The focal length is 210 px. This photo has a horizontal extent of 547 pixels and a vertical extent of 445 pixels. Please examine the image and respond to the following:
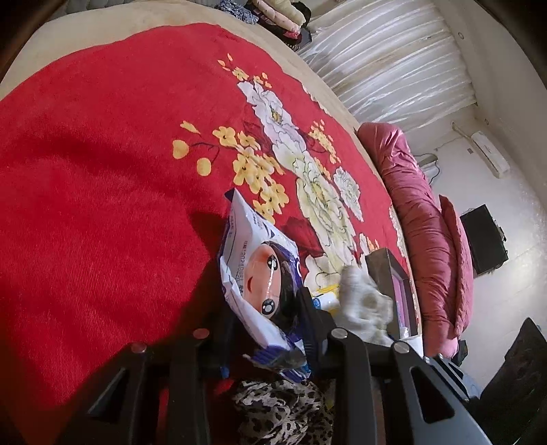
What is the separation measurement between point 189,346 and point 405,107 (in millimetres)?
3406

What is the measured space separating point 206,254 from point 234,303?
3.6 centimetres

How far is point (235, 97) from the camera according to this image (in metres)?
0.206

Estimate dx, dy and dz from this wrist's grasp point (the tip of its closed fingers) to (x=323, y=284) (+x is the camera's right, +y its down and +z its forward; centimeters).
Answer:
(4.9, 0.8, 6.1)

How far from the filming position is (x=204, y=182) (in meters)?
0.128

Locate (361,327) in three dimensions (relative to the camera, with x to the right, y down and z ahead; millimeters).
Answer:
(52, 52, 107)

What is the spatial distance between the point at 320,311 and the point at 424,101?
3465mm

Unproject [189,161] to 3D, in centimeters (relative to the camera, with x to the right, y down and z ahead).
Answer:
(-5.3, -5.0, 12.2)

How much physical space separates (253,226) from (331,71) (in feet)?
9.269

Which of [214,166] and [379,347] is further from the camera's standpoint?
[214,166]

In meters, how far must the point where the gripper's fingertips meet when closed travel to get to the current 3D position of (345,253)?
0.154

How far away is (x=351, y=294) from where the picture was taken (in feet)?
0.381

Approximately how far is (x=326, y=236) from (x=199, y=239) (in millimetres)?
160

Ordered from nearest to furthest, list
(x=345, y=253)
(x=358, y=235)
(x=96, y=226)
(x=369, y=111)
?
1. (x=96, y=226)
2. (x=345, y=253)
3. (x=358, y=235)
4. (x=369, y=111)

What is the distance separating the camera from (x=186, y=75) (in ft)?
0.494

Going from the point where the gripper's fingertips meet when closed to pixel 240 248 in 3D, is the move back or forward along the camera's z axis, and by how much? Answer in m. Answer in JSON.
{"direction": "back", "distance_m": 0.022}

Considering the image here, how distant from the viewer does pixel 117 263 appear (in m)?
0.076

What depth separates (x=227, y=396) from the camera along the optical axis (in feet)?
0.288

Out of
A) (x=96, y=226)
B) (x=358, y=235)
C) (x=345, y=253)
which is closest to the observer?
(x=96, y=226)

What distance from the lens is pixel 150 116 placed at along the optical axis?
10.7cm

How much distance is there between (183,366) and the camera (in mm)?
58

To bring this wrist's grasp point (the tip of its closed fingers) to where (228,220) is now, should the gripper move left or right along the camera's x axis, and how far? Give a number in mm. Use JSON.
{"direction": "left", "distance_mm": 23}

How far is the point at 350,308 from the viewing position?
112 millimetres

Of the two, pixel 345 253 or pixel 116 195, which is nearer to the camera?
pixel 116 195

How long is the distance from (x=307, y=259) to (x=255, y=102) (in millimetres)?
224

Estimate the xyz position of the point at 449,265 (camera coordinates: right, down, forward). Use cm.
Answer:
(76.9, 11.2, 66.3)

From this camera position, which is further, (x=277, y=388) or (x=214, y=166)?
(x=214, y=166)
